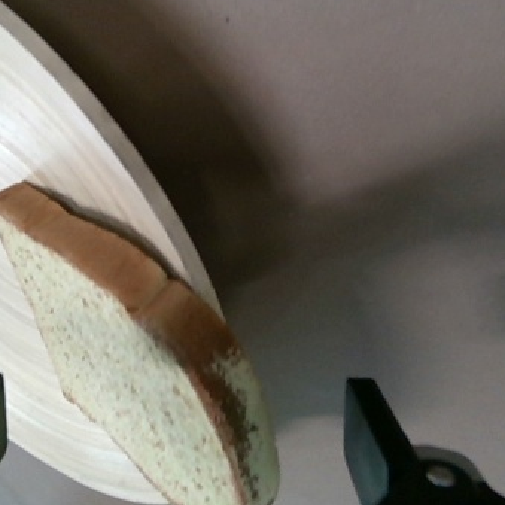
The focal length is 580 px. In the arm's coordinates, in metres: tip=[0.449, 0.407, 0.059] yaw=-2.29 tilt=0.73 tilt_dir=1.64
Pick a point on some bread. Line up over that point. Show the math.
Bread: pixel (140, 379)
Going straight down, the gripper lands at: (180, 389)
Offset right in the picture ~ -0.021 m
Offset up in the picture ~ -0.016 m
Picture right, in the arm's axes = (cos(yaw), sin(yaw)) = (cos(-2.29), sin(-2.29)) = (-0.659, -0.752)
Picture up, in the arm's axes = (-sin(yaw), cos(yaw)) = (0.752, -0.659)
Move = offset right * picture right + offset up * picture up = -0.021 * (-0.659, -0.752) + (-0.016) * (0.752, -0.659) = (0.002, 0.026) m
Goal = tip + move = (0.449, 0.407) + (0.002, 0.026) = (0.451, 0.433) m
Distance to move = sqrt(0.002**2 + 0.026**2) = 0.026 m
Lined up already (within 0.02 m)? 0.026 >= 0.02, so no
